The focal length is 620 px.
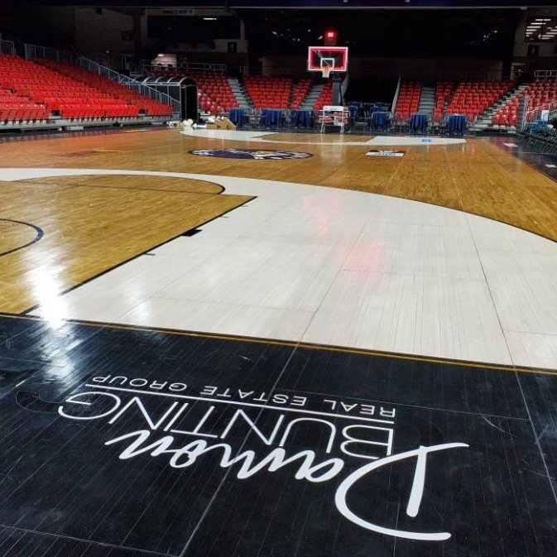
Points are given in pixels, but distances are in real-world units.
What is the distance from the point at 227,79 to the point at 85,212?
2932 centimetres

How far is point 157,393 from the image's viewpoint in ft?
9.04

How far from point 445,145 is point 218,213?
14.2 m

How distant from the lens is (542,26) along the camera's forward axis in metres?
31.9

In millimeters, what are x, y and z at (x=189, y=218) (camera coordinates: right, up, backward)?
(-986, 667, -6801)

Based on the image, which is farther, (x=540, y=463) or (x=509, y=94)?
(x=509, y=94)

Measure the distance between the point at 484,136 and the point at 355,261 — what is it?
21.2 metres

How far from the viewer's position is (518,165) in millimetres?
13312

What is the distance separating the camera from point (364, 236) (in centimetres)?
608

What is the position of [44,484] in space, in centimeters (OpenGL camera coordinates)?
(-80, -70, -210)

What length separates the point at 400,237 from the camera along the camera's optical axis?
6043 millimetres

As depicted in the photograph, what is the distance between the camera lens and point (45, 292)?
13.5 ft

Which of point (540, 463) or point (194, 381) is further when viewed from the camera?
point (194, 381)

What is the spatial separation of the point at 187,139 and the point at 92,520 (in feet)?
59.9

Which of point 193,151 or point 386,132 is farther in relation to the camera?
point 386,132

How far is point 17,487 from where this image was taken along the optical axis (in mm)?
2082

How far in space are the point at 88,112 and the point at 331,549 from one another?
78.3 ft

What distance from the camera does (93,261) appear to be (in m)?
4.93

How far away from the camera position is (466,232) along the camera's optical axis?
6.31m

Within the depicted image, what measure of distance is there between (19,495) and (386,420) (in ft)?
4.63

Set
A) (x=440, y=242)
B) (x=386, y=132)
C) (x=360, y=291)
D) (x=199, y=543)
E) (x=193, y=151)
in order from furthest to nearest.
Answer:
(x=386, y=132), (x=193, y=151), (x=440, y=242), (x=360, y=291), (x=199, y=543)

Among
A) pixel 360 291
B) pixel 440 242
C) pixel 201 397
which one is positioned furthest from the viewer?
pixel 440 242

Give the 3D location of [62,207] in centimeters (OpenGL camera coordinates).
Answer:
(-258, 85, -736)
